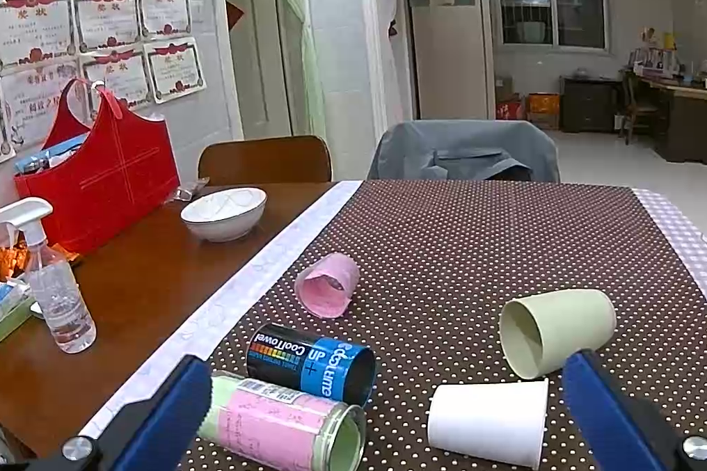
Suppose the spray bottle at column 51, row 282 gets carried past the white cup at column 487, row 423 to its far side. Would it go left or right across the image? right
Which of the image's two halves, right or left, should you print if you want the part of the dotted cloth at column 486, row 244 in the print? right
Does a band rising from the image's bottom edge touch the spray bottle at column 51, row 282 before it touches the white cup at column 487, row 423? no
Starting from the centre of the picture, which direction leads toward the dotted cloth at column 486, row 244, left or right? right
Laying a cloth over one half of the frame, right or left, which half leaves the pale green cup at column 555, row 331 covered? right
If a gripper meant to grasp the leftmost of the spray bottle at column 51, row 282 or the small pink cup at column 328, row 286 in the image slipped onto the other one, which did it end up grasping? the small pink cup
